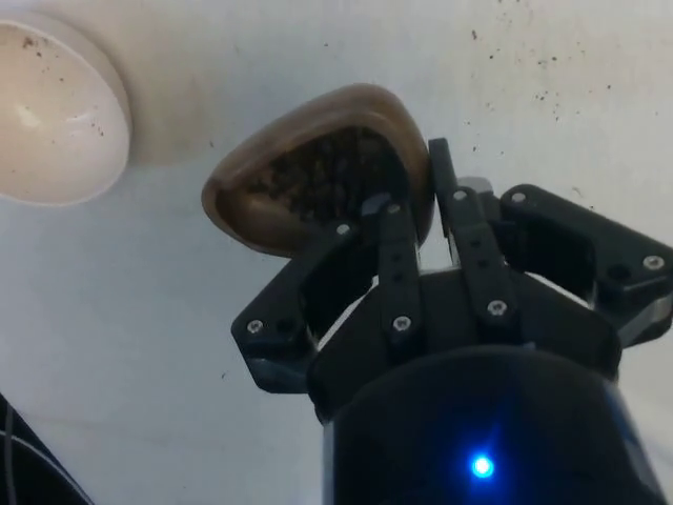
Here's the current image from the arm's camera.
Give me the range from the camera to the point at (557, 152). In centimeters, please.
That's 43 cm.
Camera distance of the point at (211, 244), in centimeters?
Close to 49 cm.
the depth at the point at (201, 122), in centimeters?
The depth is 42 cm.
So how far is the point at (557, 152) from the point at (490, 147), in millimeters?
~45 mm
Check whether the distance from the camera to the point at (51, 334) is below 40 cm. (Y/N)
N.
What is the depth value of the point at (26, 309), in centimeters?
The point at (26, 309) sits about 54 cm away.
